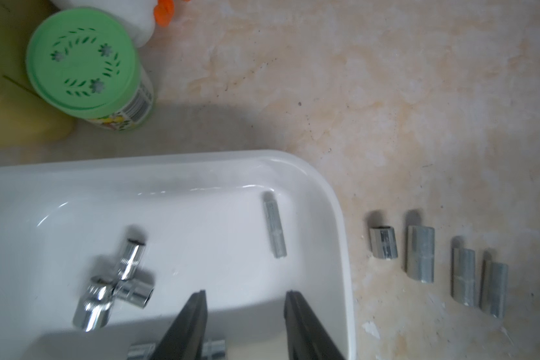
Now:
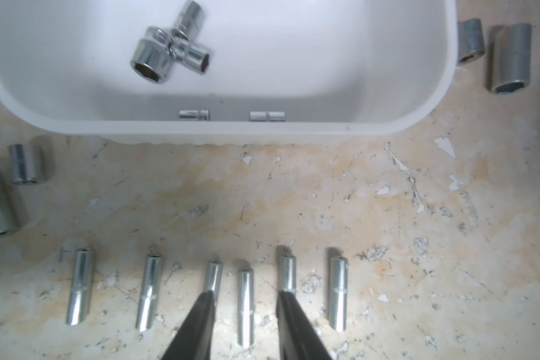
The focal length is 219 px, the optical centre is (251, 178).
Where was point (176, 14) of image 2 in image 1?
[116, 243]
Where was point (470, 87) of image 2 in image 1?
[390, 271]
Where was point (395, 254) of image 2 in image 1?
out of view
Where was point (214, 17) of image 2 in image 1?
[155, 239]
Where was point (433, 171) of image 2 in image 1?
[361, 355]
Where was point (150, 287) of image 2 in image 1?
out of view
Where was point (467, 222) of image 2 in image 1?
out of view
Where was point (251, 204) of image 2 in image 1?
out of view
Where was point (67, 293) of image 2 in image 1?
out of view
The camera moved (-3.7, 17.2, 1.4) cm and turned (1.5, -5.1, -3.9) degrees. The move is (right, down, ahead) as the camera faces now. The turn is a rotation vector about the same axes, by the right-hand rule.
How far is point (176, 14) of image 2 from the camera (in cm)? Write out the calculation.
In image 1: (116, 243)
Lens distortion: small, but non-square pixels can throw off triangulation
Depth ≈ 17.8 cm
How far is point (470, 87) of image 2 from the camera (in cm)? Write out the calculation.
In image 1: (390, 271)
Lens distortion: small, but non-square pixels can throw off triangulation
Depth ≈ 18.4 cm
